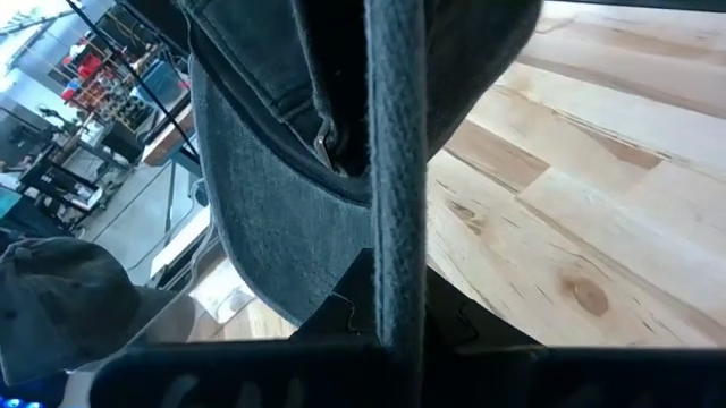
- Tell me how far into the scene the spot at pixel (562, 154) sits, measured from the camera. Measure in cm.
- About 32.3 cm.
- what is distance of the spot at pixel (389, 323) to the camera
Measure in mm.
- About 62 mm.
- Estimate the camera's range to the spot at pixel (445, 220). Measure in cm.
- About 36.1 cm.
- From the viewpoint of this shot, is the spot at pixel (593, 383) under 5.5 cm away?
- Yes.
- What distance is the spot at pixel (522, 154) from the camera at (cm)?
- About 34.9 cm.
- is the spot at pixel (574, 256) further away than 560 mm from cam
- No.
